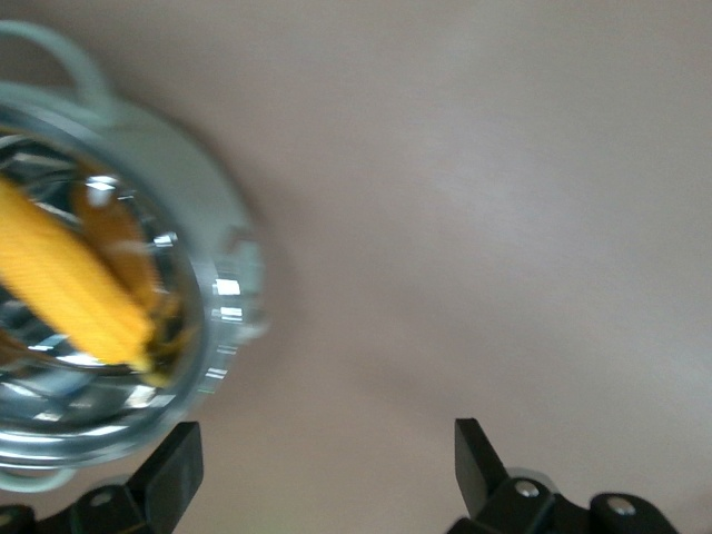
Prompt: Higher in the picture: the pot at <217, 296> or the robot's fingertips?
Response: The pot at <217, 296>.

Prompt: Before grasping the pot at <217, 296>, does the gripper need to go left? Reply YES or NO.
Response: YES.

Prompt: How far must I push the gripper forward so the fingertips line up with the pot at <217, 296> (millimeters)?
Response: 109 millimeters.

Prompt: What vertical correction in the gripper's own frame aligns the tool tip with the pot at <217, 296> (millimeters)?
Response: Up by 30 millimeters.

